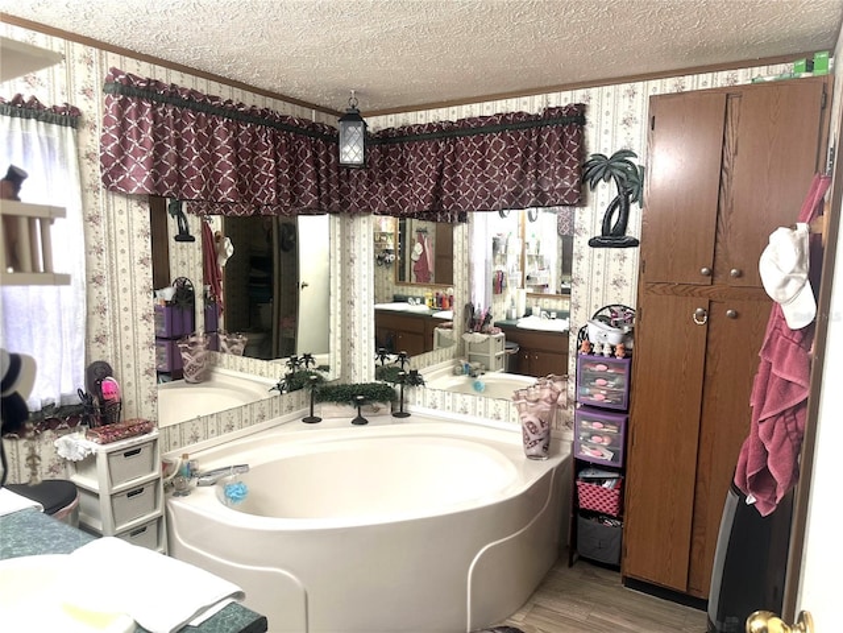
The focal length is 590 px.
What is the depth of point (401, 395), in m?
3.621
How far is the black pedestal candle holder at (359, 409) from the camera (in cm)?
349.9
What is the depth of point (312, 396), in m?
3.529
